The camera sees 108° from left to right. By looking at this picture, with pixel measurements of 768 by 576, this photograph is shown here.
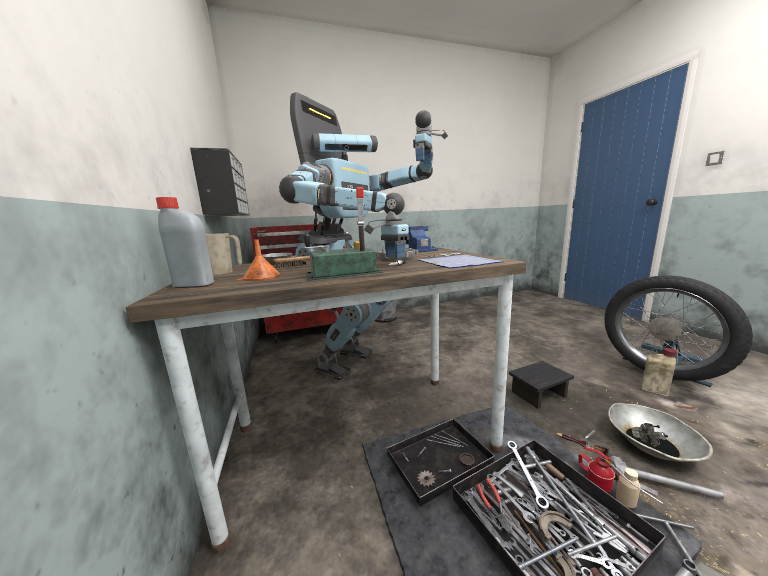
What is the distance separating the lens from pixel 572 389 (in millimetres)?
1597

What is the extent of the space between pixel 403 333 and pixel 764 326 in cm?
243.0

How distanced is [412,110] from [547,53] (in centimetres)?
165.0

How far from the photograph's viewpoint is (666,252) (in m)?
2.302

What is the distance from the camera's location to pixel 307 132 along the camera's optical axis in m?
1.546

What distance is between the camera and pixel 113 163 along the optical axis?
69.8 cm

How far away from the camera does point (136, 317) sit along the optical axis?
66.5cm

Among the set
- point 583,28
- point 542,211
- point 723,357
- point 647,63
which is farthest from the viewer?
point 542,211

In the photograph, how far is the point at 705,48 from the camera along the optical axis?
1964mm

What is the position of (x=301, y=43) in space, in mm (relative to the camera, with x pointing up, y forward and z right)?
(2030, 2332, -685)

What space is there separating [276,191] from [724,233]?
3.437 metres

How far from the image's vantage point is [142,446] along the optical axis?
2.215 feet

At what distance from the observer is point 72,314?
517 millimetres

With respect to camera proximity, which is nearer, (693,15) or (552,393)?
(552,393)

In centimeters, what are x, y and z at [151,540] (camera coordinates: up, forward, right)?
(-59.8, 66.5, -55.1)

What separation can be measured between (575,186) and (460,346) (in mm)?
2228

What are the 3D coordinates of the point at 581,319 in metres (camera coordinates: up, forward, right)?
(-0.292, 2.602, 1.829)

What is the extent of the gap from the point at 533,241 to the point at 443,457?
10.287ft

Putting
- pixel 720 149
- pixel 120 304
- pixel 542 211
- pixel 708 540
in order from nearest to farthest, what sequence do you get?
pixel 120 304 → pixel 708 540 → pixel 720 149 → pixel 542 211

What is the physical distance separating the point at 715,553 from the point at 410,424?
101.5 centimetres

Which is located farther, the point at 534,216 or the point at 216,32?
the point at 534,216

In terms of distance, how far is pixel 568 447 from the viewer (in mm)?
1209

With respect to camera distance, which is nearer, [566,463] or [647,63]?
[566,463]
